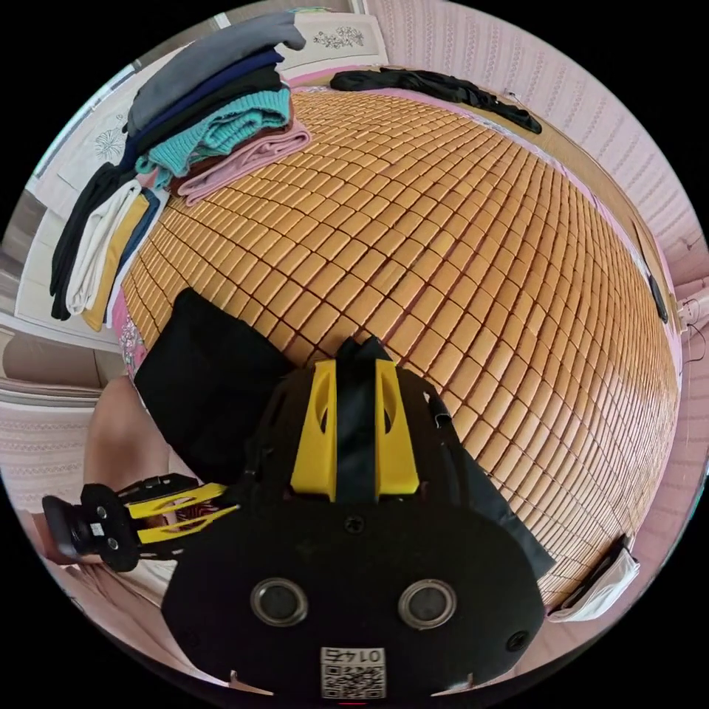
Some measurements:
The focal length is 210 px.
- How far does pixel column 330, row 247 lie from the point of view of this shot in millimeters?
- Its depth is about 215 mm.
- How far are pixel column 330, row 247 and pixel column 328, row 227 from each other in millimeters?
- Somewhere around 32 mm.
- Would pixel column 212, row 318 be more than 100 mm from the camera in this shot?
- yes
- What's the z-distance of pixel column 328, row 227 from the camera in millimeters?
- Close to 220 mm.
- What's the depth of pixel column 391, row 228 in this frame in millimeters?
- Estimated at 218 mm.
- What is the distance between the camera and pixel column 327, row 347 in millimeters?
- The camera is 198 mm from pixel column 327, row 347.
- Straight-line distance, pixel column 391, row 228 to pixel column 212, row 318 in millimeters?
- Somewhere around 225 mm.
